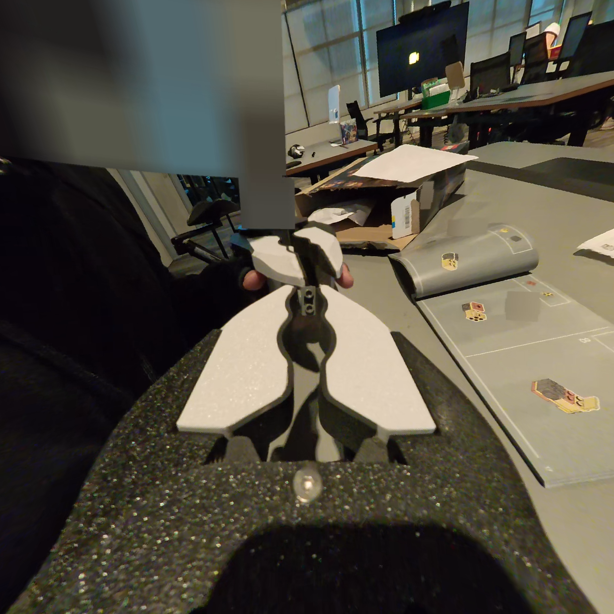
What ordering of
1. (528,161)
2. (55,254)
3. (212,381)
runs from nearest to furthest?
1. (212,381)
2. (55,254)
3. (528,161)

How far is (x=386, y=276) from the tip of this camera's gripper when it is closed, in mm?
241

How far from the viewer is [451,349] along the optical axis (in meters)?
0.231

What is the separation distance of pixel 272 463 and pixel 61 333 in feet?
0.667

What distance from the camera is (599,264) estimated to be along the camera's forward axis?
0.888 ft

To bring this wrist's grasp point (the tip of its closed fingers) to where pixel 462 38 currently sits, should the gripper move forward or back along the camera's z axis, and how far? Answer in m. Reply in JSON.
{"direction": "forward", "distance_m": 4.553}

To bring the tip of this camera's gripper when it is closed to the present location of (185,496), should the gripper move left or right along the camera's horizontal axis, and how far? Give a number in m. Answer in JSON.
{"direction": "left", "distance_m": 0.022}

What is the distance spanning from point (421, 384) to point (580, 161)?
0.711m

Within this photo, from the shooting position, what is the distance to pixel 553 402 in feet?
0.583

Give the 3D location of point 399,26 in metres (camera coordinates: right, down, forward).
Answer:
(1.620, -4.899, 4.492)

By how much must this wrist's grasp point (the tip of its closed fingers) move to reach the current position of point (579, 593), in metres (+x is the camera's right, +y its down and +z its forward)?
(0.044, 0.056, -0.102)

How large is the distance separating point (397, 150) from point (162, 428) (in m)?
0.592

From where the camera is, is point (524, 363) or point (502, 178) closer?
point (524, 363)

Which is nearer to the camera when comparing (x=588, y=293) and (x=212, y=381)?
(x=212, y=381)

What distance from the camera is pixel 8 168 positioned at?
16.5 centimetres

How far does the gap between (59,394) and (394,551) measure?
0.202 metres

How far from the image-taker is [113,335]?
0.213 m

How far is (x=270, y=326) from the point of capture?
97 mm

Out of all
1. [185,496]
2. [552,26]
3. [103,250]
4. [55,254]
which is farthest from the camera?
[552,26]

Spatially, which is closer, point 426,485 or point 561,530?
point 426,485

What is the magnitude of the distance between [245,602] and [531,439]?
20.2 centimetres

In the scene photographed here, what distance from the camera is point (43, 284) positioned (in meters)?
0.172

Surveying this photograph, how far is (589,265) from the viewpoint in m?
0.273

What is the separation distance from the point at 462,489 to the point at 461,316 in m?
0.241

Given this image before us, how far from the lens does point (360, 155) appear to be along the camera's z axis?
6.097 feet

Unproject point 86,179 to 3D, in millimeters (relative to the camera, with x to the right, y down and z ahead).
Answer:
(-203, -117, 237)

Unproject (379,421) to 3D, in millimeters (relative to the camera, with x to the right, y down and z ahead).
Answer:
(18, 29, 65)
